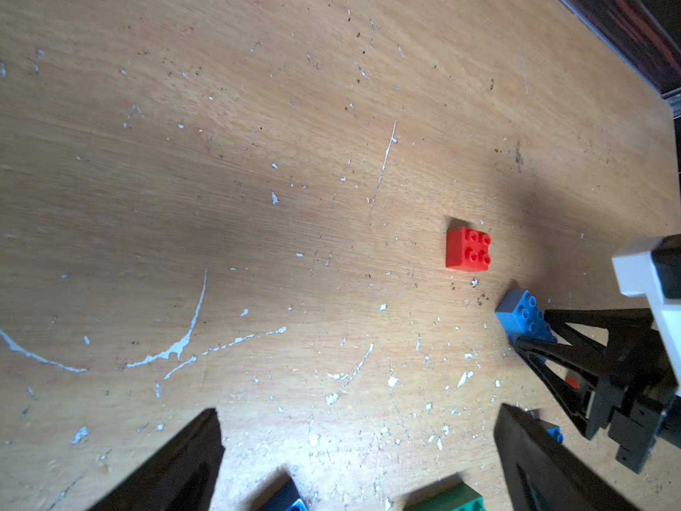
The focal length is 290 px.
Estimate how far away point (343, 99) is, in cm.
22.4
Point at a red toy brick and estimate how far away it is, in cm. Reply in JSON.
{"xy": [468, 243], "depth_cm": 24.9}
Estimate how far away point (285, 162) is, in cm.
19.8
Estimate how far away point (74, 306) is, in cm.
14.1
